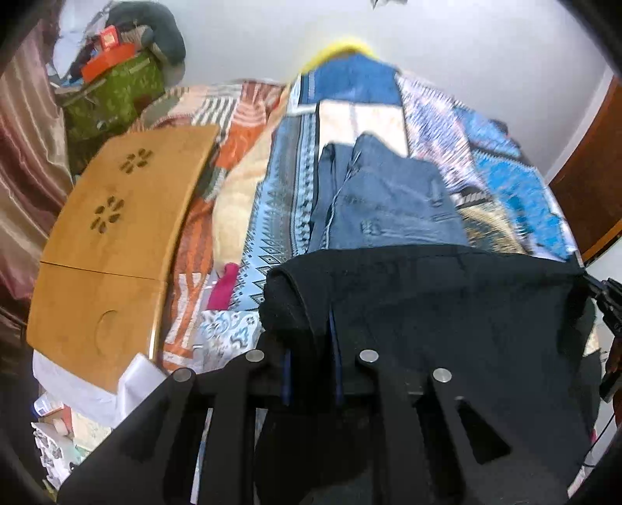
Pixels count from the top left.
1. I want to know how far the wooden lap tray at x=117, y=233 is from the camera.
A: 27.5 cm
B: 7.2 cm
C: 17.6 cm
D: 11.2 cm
A: 27.5 cm
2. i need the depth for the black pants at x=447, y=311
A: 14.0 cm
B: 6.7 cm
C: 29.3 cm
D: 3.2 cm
A: 14.0 cm
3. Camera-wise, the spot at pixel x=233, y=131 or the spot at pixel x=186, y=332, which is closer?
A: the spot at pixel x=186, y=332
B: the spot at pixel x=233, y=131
A: the spot at pixel x=186, y=332
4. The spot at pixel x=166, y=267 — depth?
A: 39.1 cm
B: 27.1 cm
B: 27.1 cm
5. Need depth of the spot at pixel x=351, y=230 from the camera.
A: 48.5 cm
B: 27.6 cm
B: 27.6 cm
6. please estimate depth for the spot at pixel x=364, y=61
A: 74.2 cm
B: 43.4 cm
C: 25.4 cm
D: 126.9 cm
B: 43.4 cm
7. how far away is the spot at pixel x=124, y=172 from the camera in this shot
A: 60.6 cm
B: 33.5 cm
B: 33.5 cm
